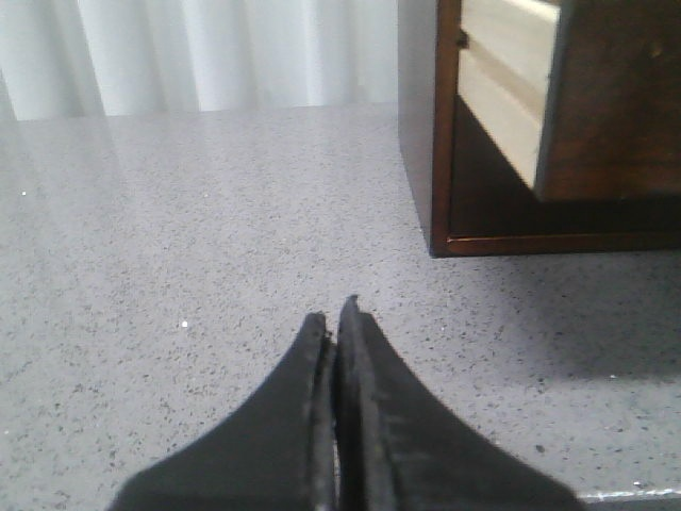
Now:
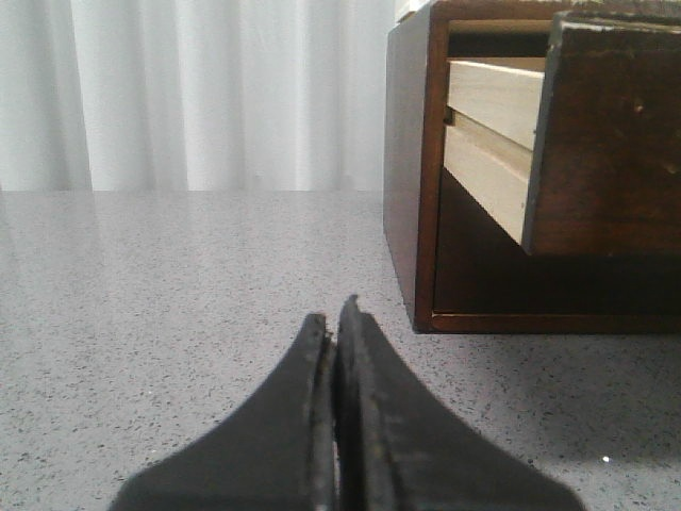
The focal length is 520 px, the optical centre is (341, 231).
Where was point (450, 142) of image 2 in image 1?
[464, 68]
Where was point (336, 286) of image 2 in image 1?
[354, 212]
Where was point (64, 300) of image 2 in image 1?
[94, 236]
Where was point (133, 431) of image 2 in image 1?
[173, 361]
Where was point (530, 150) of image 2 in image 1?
[543, 95]
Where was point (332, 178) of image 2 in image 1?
[346, 91]
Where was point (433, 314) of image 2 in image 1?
[449, 239]
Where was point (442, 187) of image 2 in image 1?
[456, 116]
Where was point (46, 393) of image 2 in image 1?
[90, 328]
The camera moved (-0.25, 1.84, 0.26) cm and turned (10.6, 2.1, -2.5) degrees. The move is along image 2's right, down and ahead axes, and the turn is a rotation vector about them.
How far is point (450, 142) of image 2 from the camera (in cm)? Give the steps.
In image 1: (464, 68)
Lens distortion: small
Without the rotation = (464, 68) rotated by (-10.6, -2.1, 2.5) degrees = (444, 175)
Disparity in y = 175 − 142 = 33 px
Pixels from centre = 175 − 231 = -56 px
Depth = (focal length × move down − pixels from centre × move ahead) / disparity = (520 × 1.84 − (-56) × 0.26) / 33 = (956.8 − (-14.56)) / 33 = 971.36 / 33 = 29.4 cm
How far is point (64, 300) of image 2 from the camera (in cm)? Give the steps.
In image 1: (94, 236)
Lens distortion: small
Without the rotation = (94, 236) rotated by (-10.6, -2.1, 2.5) degrees = (63, 323)
Disparity in y = 323 − 300 = 23 px
Pixels from centre = 323 − 231 = 92 px
Depth = (focal length × move down − pixels from centre × move ahead) / disparity = (520 × 1.84 − 92 × 0.26) / 23 = (956.8 − 23.92) / 23 = 932.88 / 23 = 40.6 cm
